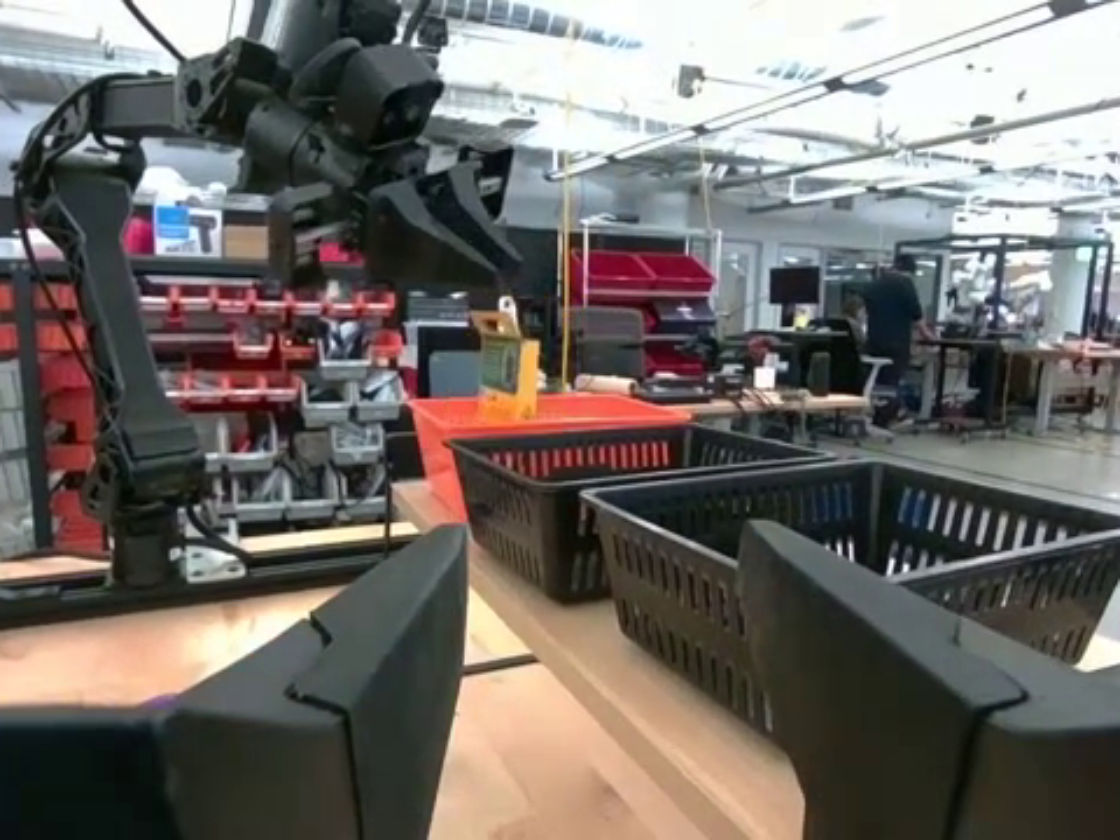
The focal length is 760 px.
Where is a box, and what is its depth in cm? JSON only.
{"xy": [185, 225], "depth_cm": 216.3}
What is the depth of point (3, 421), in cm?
237.7
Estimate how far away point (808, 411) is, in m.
2.80
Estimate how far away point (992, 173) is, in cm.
537.7
